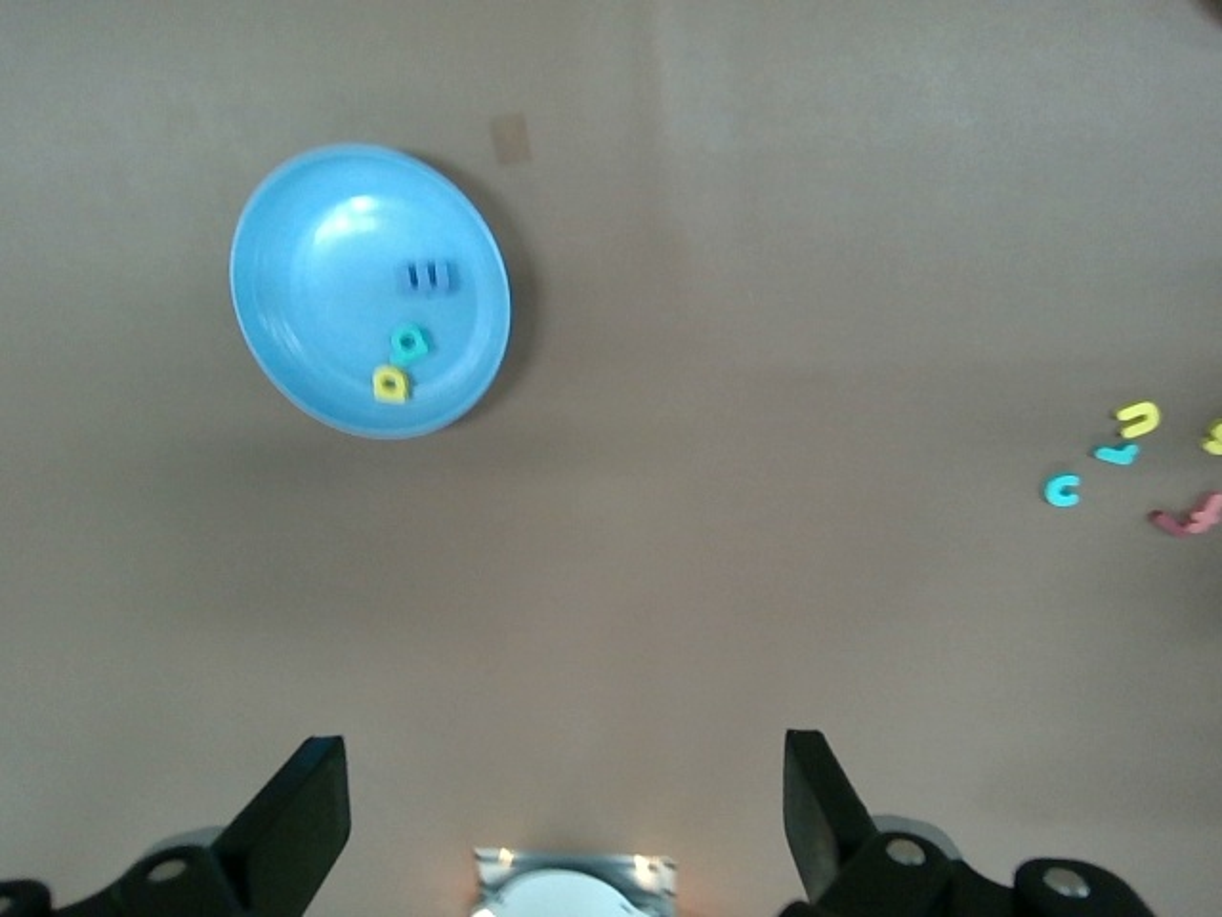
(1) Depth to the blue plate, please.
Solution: 52.3cm
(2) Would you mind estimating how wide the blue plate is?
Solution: 19.4cm
